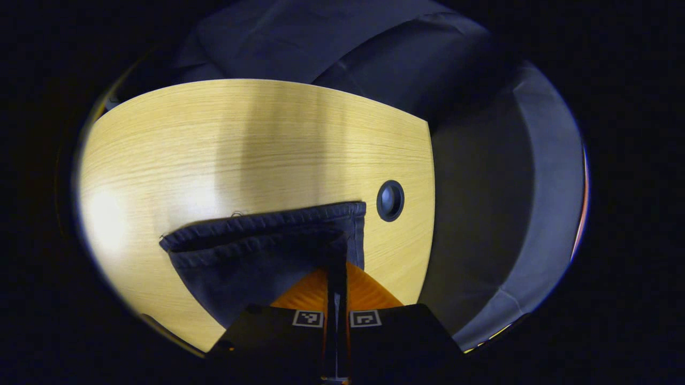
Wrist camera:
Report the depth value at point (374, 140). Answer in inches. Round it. 9 inches
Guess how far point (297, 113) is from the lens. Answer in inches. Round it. 6 inches
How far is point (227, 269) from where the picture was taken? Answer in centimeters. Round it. 12 centimeters
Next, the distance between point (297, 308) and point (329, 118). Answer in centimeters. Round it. 21 centimeters
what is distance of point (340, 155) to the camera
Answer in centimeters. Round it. 20 centimeters
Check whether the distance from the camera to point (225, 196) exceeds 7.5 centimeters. yes
